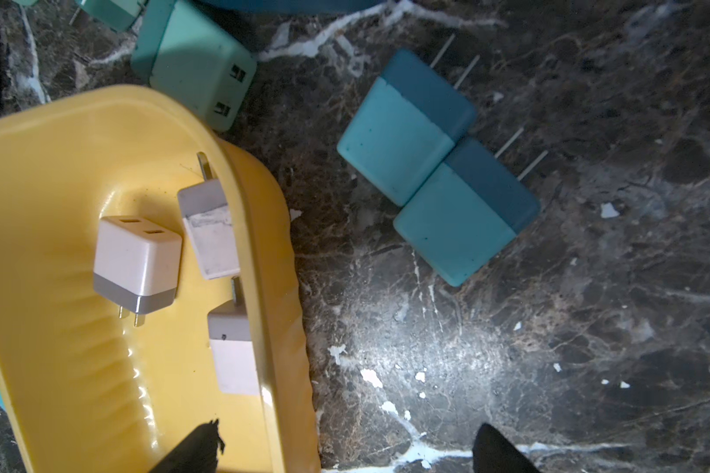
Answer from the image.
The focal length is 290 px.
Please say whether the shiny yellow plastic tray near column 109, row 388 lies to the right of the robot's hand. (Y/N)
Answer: N
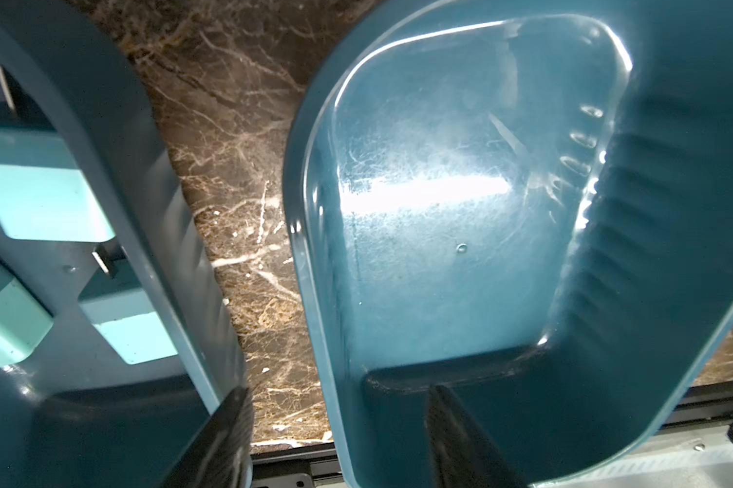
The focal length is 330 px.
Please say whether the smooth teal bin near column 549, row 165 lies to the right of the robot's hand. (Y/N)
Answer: Y
